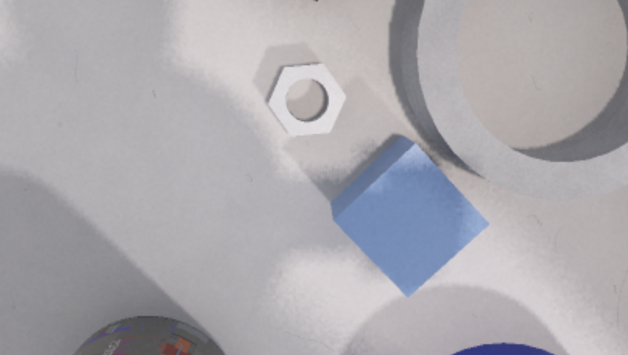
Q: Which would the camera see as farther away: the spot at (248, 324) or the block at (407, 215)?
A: the spot at (248, 324)
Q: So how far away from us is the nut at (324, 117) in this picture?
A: It's about 30.1 cm away.
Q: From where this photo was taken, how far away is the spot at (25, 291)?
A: It's roughly 32.3 cm from the lens.
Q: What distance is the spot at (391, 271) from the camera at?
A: The spot at (391, 271) sits about 28.2 cm away.
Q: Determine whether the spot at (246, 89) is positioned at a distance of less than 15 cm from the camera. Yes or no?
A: no
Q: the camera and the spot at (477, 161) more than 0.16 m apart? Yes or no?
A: yes
